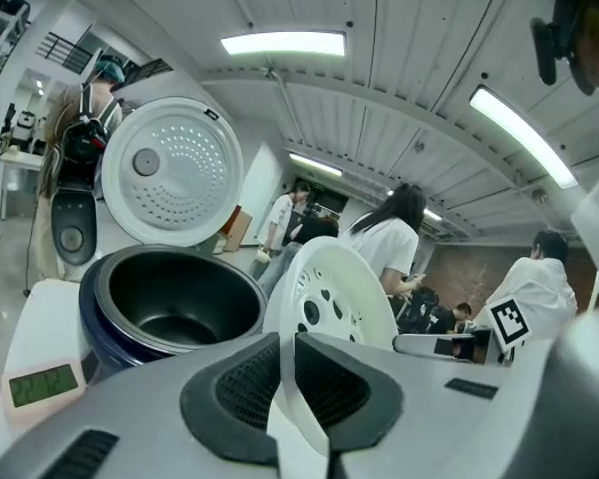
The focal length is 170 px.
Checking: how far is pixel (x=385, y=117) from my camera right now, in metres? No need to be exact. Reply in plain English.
The estimated depth of pixel (x=385, y=117) from the camera is 1.86 m.
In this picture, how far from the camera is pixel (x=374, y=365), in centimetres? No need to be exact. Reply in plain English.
Measured from the camera, pixel (x=374, y=365) is 6 cm away.
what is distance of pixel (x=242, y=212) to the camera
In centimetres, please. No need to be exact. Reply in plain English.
Looking through the camera, pixel (x=242, y=212) is about 314 cm away.
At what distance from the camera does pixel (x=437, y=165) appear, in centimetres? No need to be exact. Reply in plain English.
Relative to the camera, pixel (x=437, y=165) sits at a depth of 215 cm.
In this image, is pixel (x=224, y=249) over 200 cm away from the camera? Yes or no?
Yes
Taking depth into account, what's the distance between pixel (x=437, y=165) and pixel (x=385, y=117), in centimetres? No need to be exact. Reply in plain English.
The estimated distance from pixel (x=385, y=117) to pixel (x=437, y=165) is 109 cm.
